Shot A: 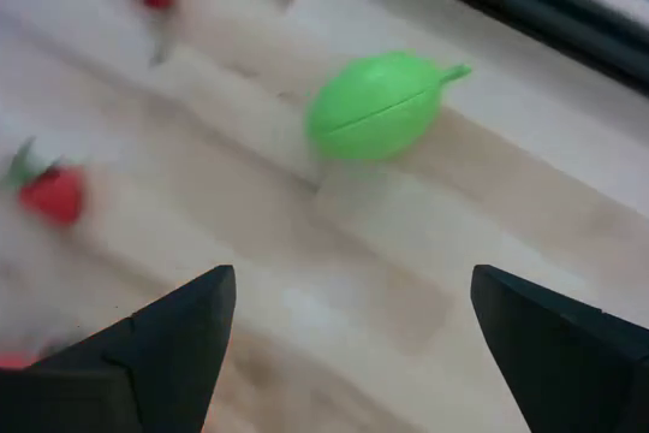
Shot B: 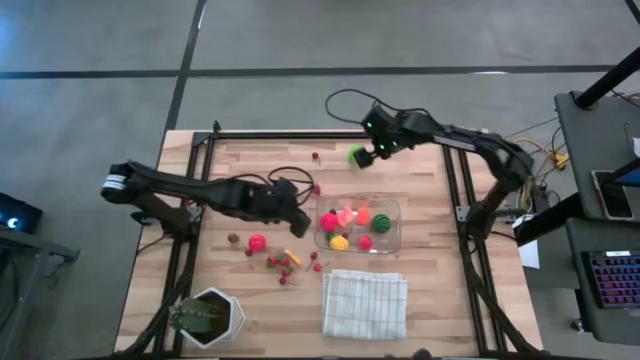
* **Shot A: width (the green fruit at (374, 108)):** 5 cm.
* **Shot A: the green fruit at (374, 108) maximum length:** 7 cm.
